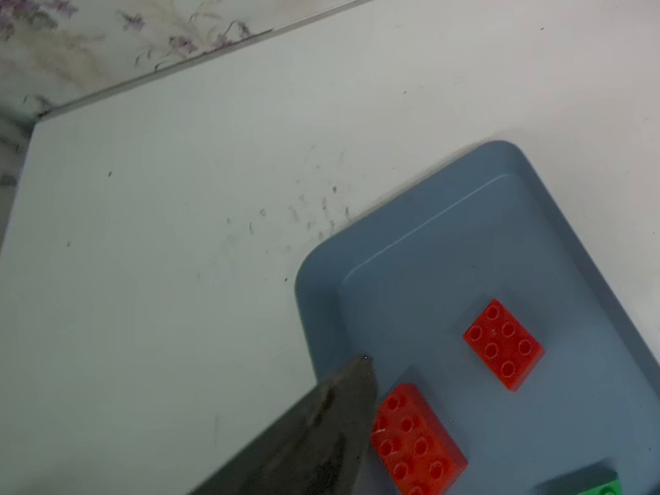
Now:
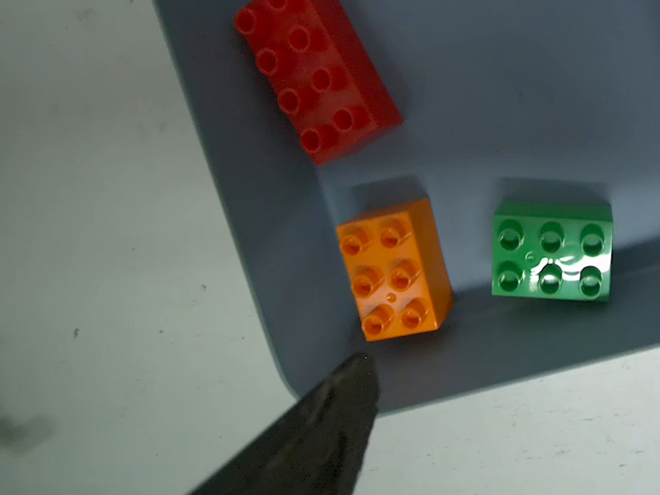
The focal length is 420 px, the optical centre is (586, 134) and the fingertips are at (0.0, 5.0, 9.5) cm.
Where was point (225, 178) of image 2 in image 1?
out of view
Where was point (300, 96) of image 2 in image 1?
[407, 466]
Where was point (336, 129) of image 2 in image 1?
[430, 482]
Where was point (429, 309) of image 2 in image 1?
out of view
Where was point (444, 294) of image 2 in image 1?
out of view
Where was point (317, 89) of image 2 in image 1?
[418, 456]
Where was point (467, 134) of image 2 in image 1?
[512, 456]
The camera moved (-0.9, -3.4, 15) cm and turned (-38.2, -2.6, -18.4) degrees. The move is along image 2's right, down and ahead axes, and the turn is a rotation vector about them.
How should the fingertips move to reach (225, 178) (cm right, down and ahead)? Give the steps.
Same point in image 1: out of view, so can't triangulate
Estimated depth ≈ 15.5 cm
Right of the camera = (x − centre x) × depth ÷ focal length = (225 − 586) × 15.5 ÷ 420 = -13.3 cm
Down from the camera = (y − centre y) × depth ÷ focal length = (178 − 134) × 15.5 ÷ 420 = 1.6 cm
Offset = (right, down, depth) − fingertips = (-13.3, 1.6, 15.5) − (0.0, 5.0, 9.5) = (-13.3, -3.4, 6.0) cm
Is that point where the fingertips would close? no
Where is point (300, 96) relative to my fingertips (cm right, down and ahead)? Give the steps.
Same point in image 1: (407, 466)
Lens distortion: small
Corrected for the turn = (407, 466) rotated by (38.2, 2.6, 18.4) degrees = (424, 84)
Shift in x = 424 − 300 = 124 px
Pixels from centre = 424 − 586 = -162 px
Depth = (focal length × move right − pixels from centre × move ahead) ÷ shift = (420 × (-0.9) − (-162) × 15) ÷ 124 = (-378 − (-2430)) ÷ 124 = 2052 ÷ 124 = 16.5 cm
Right of the camera = (x − centre x) × depth ÷ focal length = (300 − 586) × 16.5 ÷ 420 = -11.2 cm
Down from the camera = (y − centre y) × depth ÷ focal length = (96 − 134) × 16.5 ÷ 420 = -1.5 cm
Offset = (right, down, depth) − fingertips = (-11.2, -1.5, 16.5) − (0.0, 5.0, 9.5) = (-11.2, -6.5, 7.0) cm
Is that point where the fingertips would close? no
